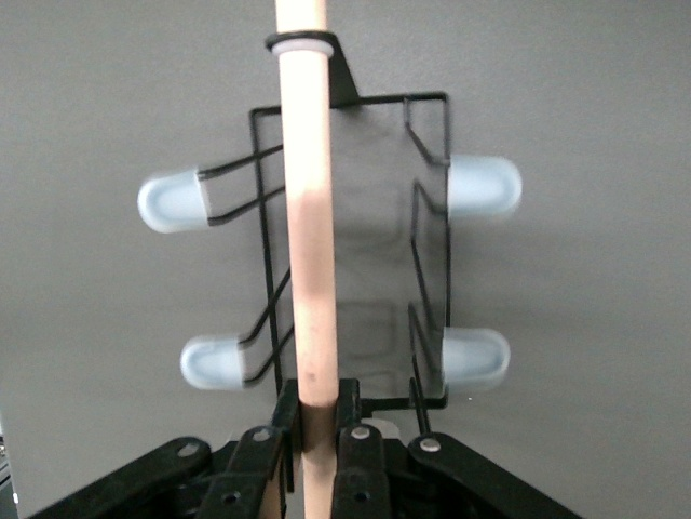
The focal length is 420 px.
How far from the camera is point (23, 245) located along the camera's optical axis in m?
0.327

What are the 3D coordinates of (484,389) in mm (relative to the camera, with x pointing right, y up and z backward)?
(104, -97, -322)

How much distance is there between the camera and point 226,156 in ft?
0.972

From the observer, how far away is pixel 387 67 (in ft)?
0.898

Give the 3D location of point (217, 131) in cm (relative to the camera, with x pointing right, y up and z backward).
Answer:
(-9.2, 9.3, -29.3)

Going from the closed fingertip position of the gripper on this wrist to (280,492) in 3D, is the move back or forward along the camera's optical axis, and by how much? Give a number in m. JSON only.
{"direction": "back", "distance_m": 0.048}

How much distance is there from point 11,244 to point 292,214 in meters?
0.323

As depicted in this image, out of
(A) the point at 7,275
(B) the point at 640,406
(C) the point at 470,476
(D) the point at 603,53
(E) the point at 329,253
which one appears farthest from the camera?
(A) the point at 7,275

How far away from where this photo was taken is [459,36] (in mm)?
266

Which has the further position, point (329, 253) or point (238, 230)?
point (238, 230)

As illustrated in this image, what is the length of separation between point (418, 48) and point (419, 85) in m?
0.023

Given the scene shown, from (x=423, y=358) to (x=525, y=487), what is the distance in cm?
22.6

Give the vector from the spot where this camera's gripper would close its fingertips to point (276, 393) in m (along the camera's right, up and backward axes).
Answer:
(-0.048, -0.042, -0.173)

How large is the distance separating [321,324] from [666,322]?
0.290m

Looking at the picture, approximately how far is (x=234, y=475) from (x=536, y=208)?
0.261 m

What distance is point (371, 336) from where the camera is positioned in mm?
319

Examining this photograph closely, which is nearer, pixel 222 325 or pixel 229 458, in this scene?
pixel 229 458

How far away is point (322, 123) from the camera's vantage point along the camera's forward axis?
0.386 feet

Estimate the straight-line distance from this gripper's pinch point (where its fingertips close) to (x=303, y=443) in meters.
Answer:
0.021

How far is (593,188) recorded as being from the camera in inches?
11.04

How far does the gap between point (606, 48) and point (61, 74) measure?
366 mm

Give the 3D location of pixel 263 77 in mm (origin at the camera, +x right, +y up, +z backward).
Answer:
(-57, 126, -282)

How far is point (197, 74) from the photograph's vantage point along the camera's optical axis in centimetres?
28.5

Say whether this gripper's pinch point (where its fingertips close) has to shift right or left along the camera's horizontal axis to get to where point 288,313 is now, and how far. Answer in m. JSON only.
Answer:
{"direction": "left", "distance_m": 0.036}

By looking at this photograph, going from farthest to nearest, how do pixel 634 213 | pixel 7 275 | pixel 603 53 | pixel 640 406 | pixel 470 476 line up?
pixel 7 275, pixel 640 406, pixel 634 213, pixel 603 53, pixel 470 476

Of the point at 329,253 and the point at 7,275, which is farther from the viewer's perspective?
the point at 7,275

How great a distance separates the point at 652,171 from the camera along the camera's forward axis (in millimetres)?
275
